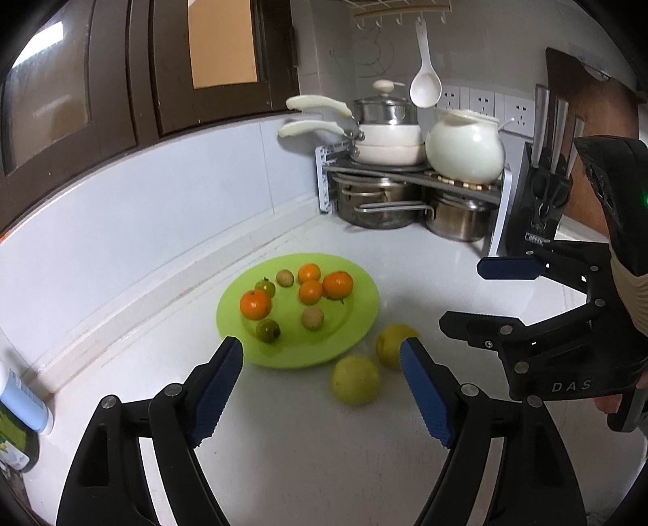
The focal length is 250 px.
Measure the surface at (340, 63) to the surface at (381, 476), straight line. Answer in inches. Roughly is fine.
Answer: 29
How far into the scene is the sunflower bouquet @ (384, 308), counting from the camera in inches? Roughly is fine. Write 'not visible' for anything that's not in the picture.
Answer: not visible
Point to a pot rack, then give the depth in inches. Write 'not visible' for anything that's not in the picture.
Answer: (405, 174), 17 in
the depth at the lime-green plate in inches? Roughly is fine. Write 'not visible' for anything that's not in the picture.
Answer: 12
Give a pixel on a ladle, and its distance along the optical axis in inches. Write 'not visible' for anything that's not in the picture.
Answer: (425, 87), 14 in
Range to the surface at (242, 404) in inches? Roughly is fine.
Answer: 9
